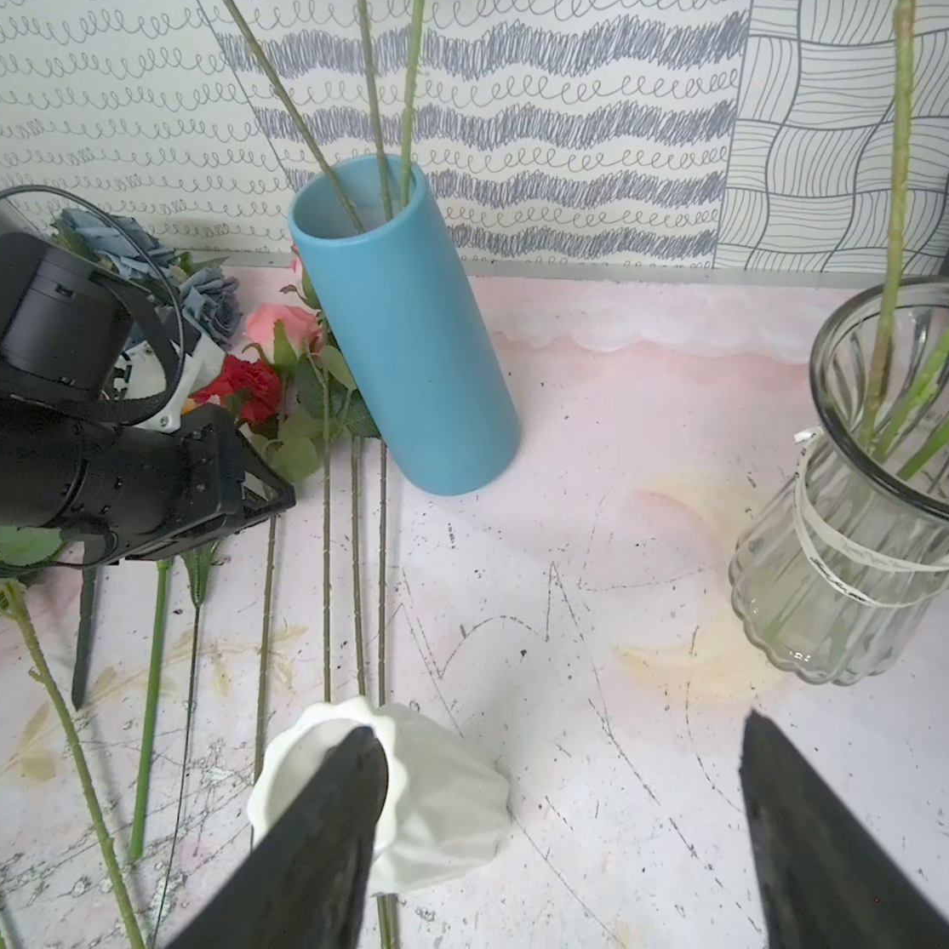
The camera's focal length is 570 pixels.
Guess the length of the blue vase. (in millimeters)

213 millimetres

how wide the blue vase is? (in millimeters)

78 millimetres

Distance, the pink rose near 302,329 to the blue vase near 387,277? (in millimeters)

250 millimetres

